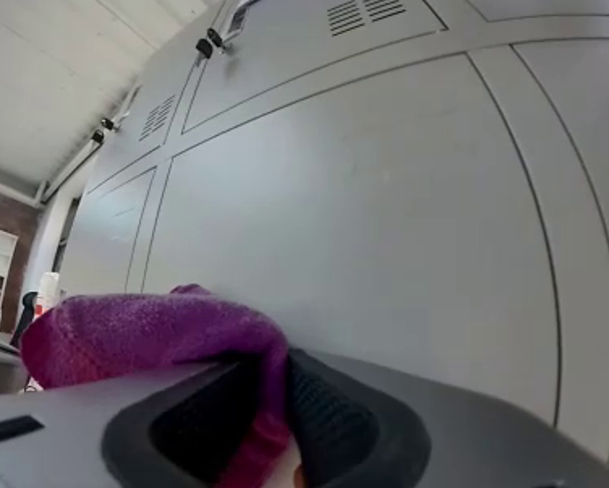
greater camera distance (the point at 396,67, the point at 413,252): point at 396,67
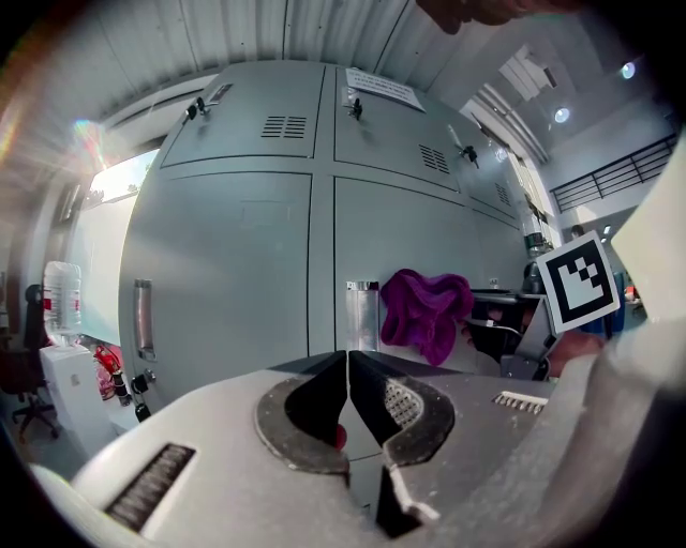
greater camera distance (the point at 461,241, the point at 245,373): point at 461,241
